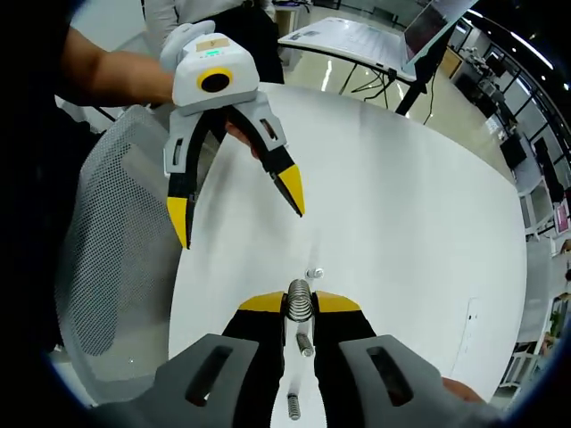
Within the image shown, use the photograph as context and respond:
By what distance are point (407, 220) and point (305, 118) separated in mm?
277

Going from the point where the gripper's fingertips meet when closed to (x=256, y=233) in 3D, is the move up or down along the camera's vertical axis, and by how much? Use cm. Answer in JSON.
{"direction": "up", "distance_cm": 3.0}

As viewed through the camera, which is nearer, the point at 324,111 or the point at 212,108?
the point at 212,108

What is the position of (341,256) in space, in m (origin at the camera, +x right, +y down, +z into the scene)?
(0.070, 0.065, 0.259)

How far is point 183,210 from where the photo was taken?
0.143 meters

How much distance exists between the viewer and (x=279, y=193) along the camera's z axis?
0.287 metres

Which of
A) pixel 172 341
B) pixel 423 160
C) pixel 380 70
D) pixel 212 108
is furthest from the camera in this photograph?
pixel 423 160

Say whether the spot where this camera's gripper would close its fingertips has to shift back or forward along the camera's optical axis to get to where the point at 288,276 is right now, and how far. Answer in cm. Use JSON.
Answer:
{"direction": "forward", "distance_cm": 11.9}

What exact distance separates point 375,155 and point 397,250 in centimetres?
18.2

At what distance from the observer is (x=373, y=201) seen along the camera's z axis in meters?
0.294

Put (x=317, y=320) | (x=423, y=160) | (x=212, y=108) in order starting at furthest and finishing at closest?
(x=423, y=160)
(x=212, y=108)
(x=317, y=320)

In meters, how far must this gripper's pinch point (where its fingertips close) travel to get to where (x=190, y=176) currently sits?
0.134

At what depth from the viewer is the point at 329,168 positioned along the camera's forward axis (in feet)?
1.016

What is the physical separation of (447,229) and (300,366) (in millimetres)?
365

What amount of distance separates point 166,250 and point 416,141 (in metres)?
0.570

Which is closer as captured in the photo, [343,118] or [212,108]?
[212,108]

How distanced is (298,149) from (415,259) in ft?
0.918

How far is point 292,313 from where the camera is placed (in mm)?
100

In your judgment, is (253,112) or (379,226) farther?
(379,226)

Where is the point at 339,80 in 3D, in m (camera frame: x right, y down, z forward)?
(0.522, -1.440, 1.681)

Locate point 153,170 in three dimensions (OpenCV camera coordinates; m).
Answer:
(-0.197, -0.057, 0.212)

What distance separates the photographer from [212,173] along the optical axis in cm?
29.4

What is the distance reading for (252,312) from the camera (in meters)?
0.081

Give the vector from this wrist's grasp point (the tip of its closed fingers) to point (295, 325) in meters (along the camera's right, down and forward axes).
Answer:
(0.001, 0.093, 0.096)

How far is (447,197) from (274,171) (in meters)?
0.390

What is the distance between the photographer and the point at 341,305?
0.086m

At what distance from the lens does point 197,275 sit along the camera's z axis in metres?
0.235
